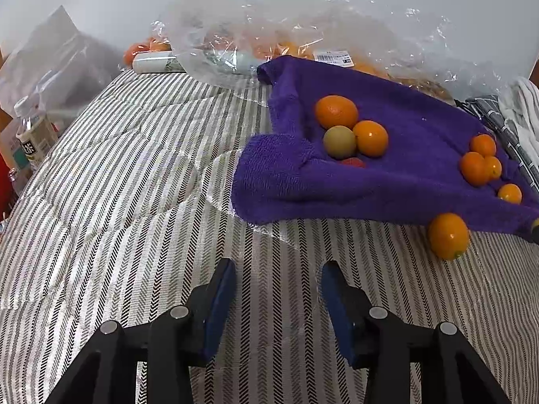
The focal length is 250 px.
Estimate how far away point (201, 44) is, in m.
0.256
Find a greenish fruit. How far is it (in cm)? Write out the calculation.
Pixel: (339, 142)
Opposite edges: (322, 142), (356, 142)
Span in pixels = 356 - 322 = 34 px
Physical span ~ 2.6 cm
Depth = focal length * physical span / span in pixels = 250 * 2.6 / 34 = 19.1 cm
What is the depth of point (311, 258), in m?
0.138
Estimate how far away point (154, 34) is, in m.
0.242
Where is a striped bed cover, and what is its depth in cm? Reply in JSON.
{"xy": [124, 187], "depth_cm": 14.8}
